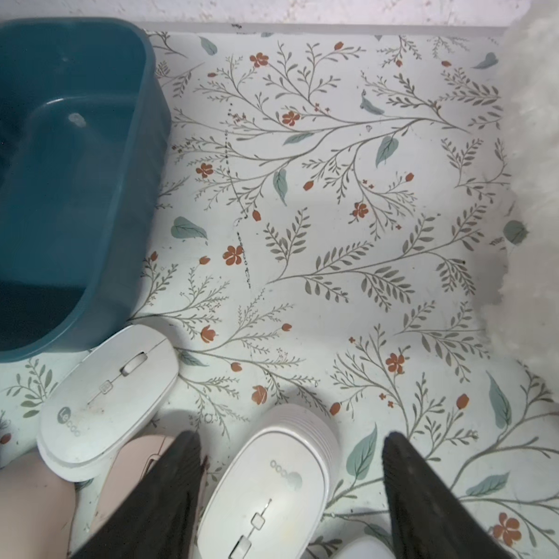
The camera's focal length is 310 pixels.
How distant is the pink mouse seen at (137,460) from the gripper fingertips in inches? Roughly is fine. Number only.
6
Before approaching the white mouse seen at (268,487), how far must I move horizontally and vertically to be lined up in inches? Roughly is fine. Number only. Use signs: + is right and down.
-1, 4
How far ahead of your fingertips is the white mouse seen at (268,487), counting only the way the gripper faces in inches? Roughly is fine. Number only.
2
